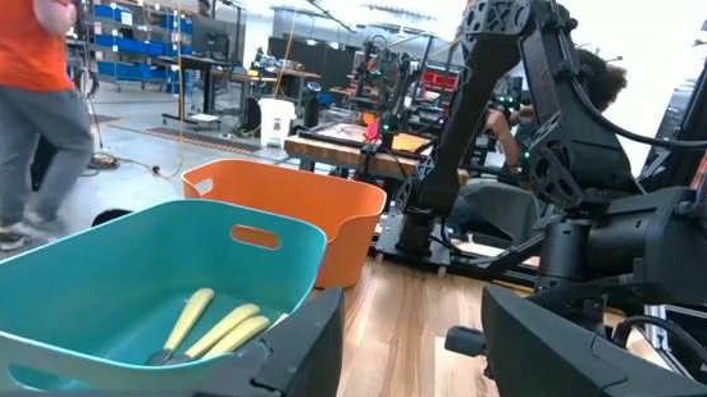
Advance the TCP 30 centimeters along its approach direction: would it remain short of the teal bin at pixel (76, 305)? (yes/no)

no

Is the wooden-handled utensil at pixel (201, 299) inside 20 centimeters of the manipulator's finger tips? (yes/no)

no

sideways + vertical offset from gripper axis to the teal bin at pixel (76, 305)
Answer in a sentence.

To line the gripper up with the teal bin at pixel (76, 305) in its own frame, it should move 26.8 centimeters to the left and 12.1 centimeters down.

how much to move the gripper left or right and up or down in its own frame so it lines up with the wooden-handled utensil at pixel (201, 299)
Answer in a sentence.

In the gripper's own frame, pointing the fingers straight at the wooden-handled utensil at pixel (201, 299) calls for a shift of 21.4 centimeters to the left and 17.6 centimeters down.

